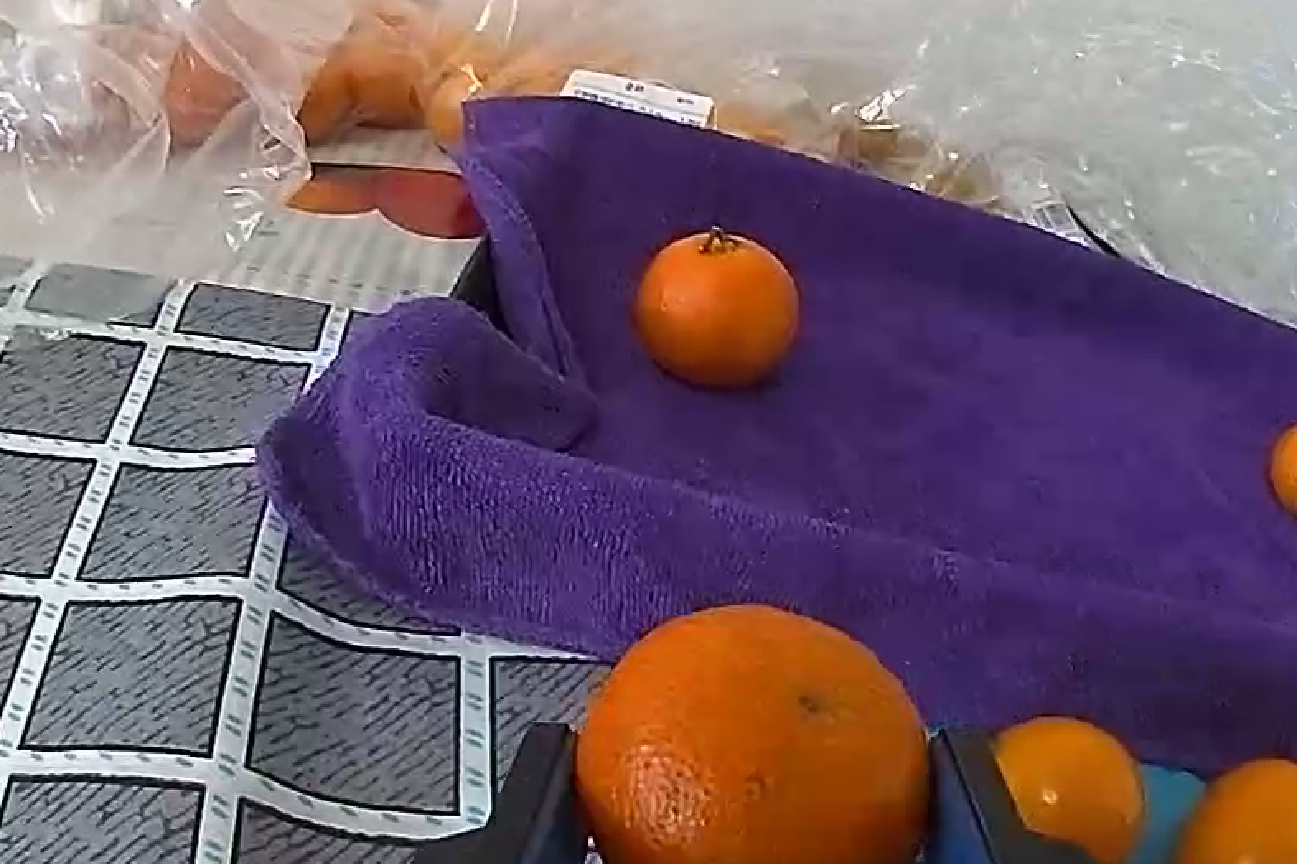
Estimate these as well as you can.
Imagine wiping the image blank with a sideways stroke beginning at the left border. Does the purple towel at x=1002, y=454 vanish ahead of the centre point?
no
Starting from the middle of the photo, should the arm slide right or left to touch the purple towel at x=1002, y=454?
right
